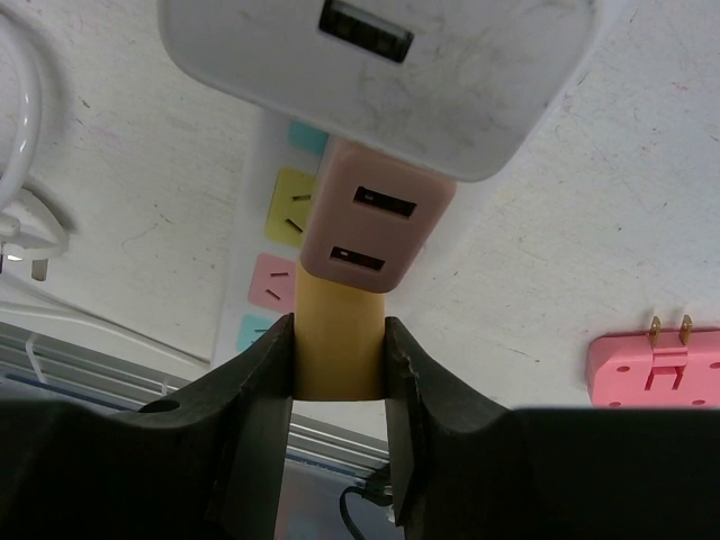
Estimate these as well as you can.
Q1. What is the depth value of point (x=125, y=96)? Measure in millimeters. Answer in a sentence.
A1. Point (x=125, y=96) has a depth from the camera of 161mm.

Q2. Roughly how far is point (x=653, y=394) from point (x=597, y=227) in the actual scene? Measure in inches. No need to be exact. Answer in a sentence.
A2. The actual distance between point (x=653, y=394) and point (x=597, y=227) is close to 5in.

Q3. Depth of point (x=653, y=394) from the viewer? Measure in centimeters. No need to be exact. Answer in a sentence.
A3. Along the camera's viewing axis, point (x=653, y=394) is 23cm out.

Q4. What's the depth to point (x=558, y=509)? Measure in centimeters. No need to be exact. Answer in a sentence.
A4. From the viewpoint of this photo, point (x=558, y=509) is 3cm away.

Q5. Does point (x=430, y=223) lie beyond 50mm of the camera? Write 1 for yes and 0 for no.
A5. 1

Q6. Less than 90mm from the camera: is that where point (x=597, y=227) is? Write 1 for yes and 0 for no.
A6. 0

